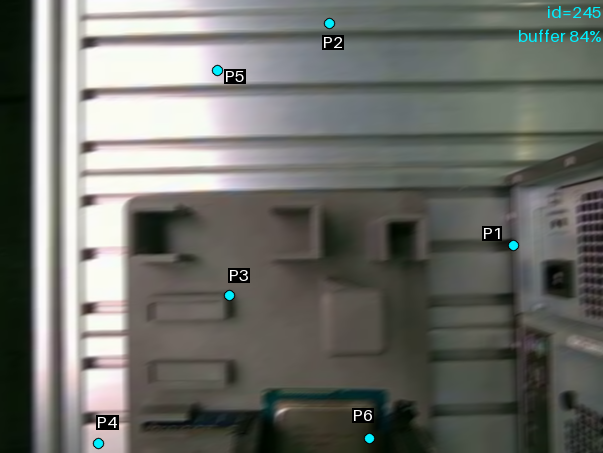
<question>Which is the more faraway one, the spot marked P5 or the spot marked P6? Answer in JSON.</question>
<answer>{"estimate": "spot marked P5"}</answer>
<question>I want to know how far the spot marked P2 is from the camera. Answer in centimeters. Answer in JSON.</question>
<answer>{"estimate_cm": 38.6}</answer>
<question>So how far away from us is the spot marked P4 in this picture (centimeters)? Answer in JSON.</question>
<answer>{"estimate_cm": 36.8}</answer>
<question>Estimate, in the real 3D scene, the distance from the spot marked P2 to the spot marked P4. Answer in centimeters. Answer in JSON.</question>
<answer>{"estimate_cm": 35.6}</answer>
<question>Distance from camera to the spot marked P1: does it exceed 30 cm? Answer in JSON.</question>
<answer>{"estimate": true}</answer>
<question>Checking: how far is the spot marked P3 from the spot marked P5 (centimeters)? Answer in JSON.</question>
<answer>{"estimate_cm": 16.8}</answer>
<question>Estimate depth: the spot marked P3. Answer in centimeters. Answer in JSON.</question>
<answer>{"estimate_cm": 36.7}</answer>
